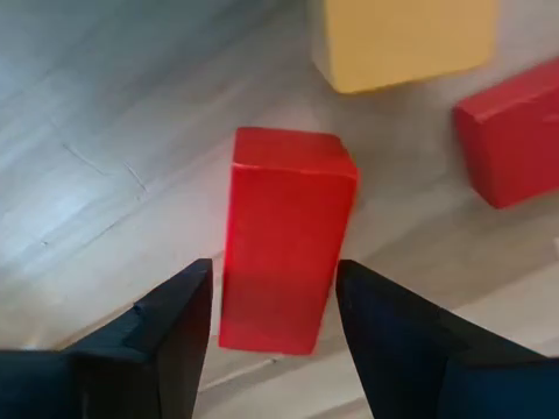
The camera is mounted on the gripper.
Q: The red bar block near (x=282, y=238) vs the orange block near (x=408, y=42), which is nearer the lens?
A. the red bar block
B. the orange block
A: B
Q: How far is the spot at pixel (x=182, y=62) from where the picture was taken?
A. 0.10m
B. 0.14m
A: A
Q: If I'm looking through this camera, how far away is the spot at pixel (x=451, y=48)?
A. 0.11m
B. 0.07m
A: B
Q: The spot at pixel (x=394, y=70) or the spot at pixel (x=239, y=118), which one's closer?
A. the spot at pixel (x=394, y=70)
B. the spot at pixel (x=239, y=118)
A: A
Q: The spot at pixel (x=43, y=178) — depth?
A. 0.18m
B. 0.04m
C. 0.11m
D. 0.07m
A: C
